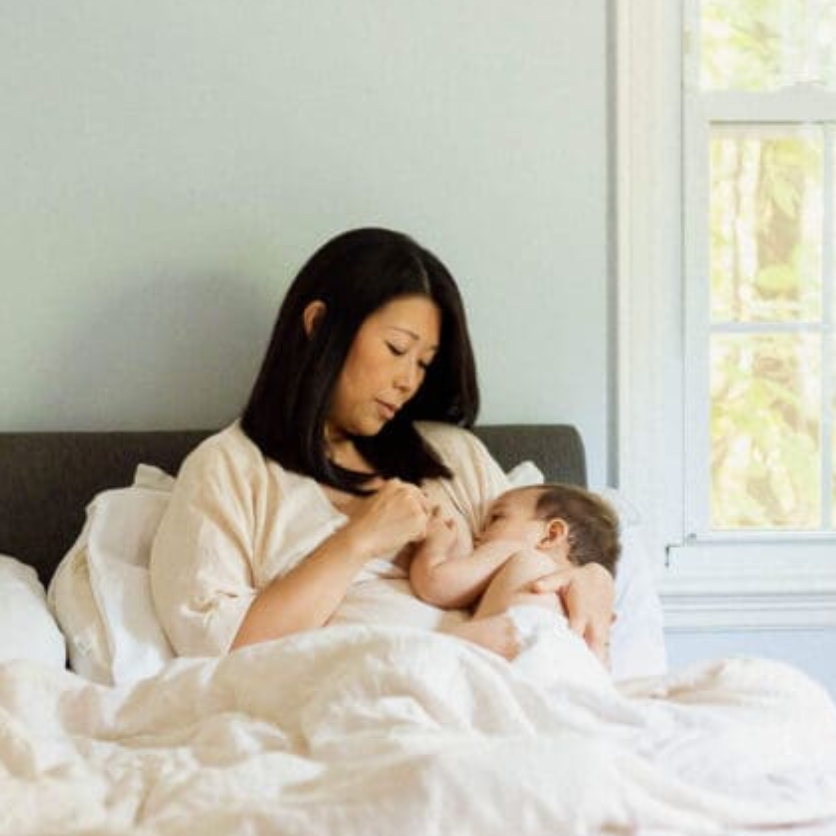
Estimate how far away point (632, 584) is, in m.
2.70
